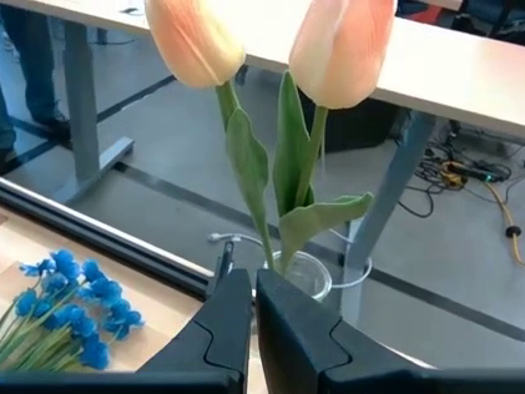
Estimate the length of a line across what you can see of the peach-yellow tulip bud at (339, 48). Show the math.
Physical size ≈ 2.8 cm
Edges: (295, 37), (383, 59)
Size in pixels = √((383 - 295)² + (59 - 37)²) = 91 px
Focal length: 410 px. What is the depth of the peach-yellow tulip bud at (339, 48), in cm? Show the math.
Distance = focal length × physical size / size in pixels = 410 × 2.8 / 91 = 12.6 cm
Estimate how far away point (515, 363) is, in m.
1.42
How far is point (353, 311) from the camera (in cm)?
150.5
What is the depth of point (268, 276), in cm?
9.9
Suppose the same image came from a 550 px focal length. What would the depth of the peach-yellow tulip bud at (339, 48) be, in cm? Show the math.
Distance = focal length × physical size / size in pixels = 550 × 2.8 / 91 = 16.9 cm
